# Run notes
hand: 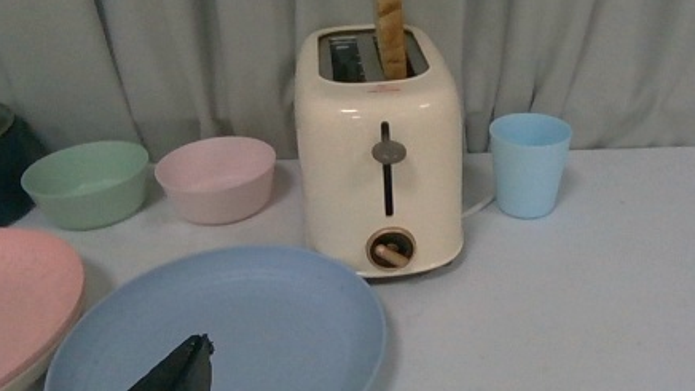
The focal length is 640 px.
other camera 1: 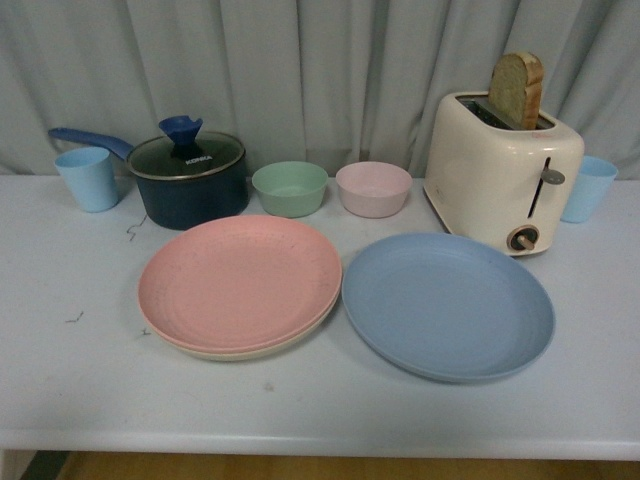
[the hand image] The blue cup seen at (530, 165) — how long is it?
approximately 10.5 cm
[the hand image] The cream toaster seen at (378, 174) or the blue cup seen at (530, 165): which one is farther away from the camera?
the blue cup
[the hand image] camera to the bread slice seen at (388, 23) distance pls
approximately 51.1 cm
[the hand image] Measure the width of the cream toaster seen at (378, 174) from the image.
approximately 12.7 cm
